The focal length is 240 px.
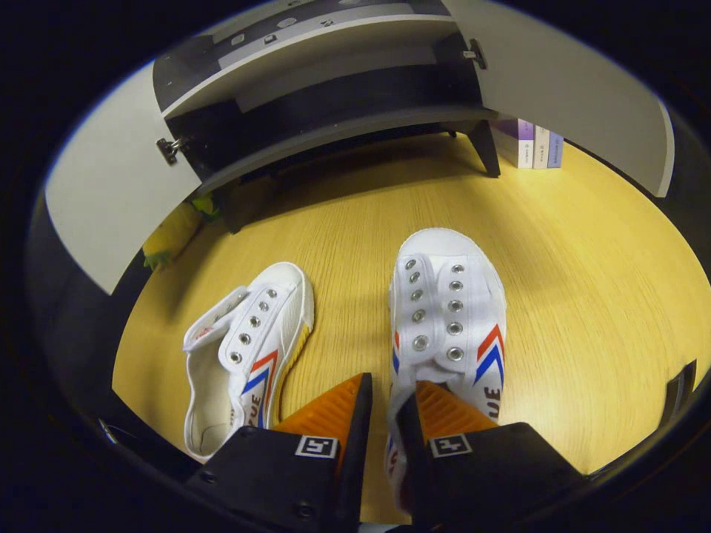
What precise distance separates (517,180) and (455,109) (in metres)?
0.15

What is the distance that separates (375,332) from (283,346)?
0.08 metres

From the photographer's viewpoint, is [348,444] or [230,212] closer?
[348,444]

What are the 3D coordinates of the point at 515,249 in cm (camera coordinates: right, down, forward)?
(15.8, -2.1, 19.7)

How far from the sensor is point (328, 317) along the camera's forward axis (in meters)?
0.22

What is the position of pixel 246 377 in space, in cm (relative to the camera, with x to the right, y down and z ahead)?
(-7.8, 8.5, 13.5)

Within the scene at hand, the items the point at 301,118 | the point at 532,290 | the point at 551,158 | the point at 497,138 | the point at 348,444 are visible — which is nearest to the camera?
the point at 348,444

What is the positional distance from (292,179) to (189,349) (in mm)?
477

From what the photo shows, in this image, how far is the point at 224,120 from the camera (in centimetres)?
37.7

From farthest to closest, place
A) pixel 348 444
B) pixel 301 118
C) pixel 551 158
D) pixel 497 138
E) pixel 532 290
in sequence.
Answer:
pixel 301 118 > pixel 497 138 > pixel 551 158 > pixel 532 290 > pixel 348 444

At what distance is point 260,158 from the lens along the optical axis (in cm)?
28.3

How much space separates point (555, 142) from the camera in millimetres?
229

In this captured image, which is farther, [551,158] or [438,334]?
[551,158]

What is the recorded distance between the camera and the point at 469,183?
29.4 centimetres

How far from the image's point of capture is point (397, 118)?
240 mm

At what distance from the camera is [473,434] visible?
0.191 feet

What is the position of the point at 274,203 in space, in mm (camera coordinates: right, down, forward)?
(-164, -143, 441)

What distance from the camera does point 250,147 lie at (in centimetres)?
43.5

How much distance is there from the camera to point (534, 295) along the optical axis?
15.9 centimetres

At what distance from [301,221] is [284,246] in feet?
0.19

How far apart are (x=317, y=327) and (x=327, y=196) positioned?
25.9 centimetres

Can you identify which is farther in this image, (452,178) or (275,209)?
(275,209)

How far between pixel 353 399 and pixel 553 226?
0.907 ft
